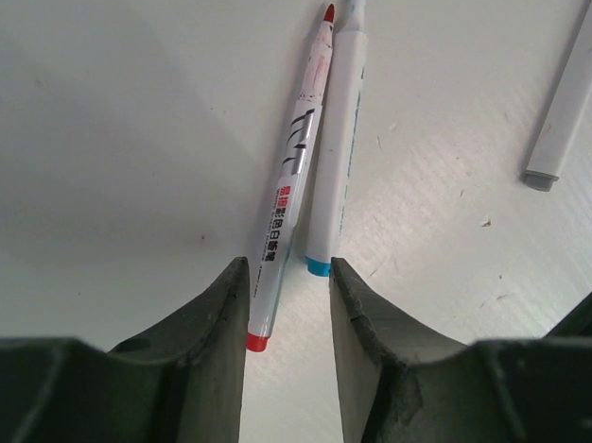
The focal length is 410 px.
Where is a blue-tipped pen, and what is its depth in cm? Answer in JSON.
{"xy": [337, 141], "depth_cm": 15.4}
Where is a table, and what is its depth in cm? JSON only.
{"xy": [81, 131], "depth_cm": 14.4}
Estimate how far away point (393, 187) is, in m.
0.169
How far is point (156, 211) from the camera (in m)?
0.154
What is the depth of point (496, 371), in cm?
3.3
